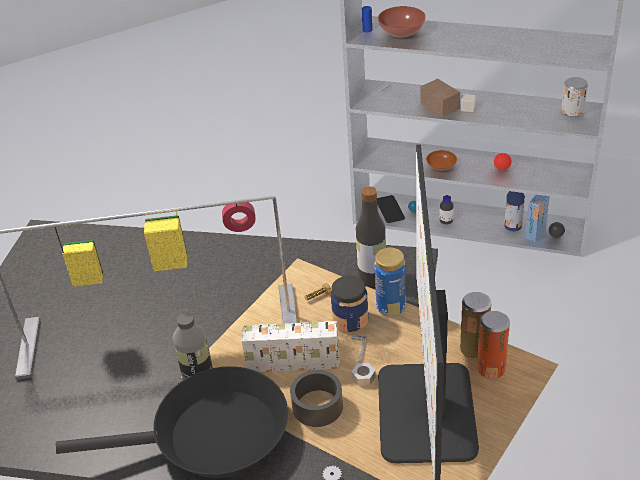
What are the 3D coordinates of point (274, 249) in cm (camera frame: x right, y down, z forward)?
(-10.1, 2.1, 205.0)

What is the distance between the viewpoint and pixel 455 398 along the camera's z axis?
1684 mm

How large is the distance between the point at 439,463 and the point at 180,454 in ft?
1.667

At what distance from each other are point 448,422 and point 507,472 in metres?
1.064

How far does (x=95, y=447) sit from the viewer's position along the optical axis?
1600mm

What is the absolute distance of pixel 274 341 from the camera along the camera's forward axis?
1.721 meters

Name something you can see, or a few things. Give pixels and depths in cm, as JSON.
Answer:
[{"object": "jar", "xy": [390, 281], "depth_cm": 179.8}, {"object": "can", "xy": [472, 322], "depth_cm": 169.8}]

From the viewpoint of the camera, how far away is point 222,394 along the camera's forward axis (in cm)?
173.7

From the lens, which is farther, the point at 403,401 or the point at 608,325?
the point at 608,325

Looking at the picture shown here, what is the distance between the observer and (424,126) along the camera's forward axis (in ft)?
12.936

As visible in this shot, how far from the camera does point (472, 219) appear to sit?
343.6cm

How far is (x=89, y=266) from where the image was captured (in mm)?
1743

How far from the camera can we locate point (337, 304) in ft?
5.891

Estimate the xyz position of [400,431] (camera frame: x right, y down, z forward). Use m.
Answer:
(0.142, 0.338, 1.637)

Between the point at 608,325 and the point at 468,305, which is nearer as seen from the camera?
the point at 468,305

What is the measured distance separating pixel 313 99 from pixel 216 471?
276.4 cm

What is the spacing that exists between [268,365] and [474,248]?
171.3cm

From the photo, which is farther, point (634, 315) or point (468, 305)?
point (634, 315)
